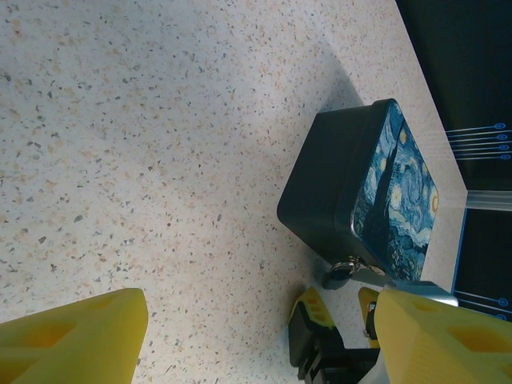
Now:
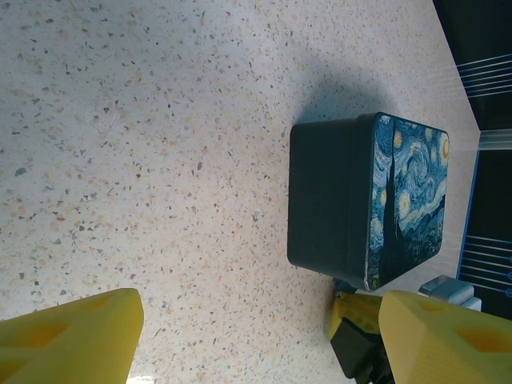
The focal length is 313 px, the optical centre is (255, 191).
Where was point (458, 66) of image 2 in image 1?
[447, 131]
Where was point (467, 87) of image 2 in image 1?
[455, 151]
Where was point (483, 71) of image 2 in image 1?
[470, 138]
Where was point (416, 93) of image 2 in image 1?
hidden
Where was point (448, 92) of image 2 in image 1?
[438, 155]
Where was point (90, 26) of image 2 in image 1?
[143, 100]
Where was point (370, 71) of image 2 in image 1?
hidden
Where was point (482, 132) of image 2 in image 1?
[469, 191]
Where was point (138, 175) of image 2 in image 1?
[165, 223]
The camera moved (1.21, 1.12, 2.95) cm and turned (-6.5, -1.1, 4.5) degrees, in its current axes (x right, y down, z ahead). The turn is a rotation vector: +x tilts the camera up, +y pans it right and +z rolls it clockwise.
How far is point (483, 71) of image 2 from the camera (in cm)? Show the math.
Same point in image 1: (470, 138)
Lens distortion: small
Without the rotation = (470, 138) rotated by (6.5, 1.1, -4.5) degrees = (479, 82)
Parallax in y = 82 - 71 = 11 px
Pixels from centre = 82 - 191 = -109 px
Depth = (focal length · move down - pixels from centre · move ahead) / parallax = (313 · 1.12 - (-109) · 2.95) / 11 = (350.56 - (-321.55)) / 11 = 672.11 / 11 = 61.1 cm
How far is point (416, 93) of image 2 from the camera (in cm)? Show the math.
Same point in image 1: hidden, so can't triangulate
Estimated depth ≈ 45.3 cm
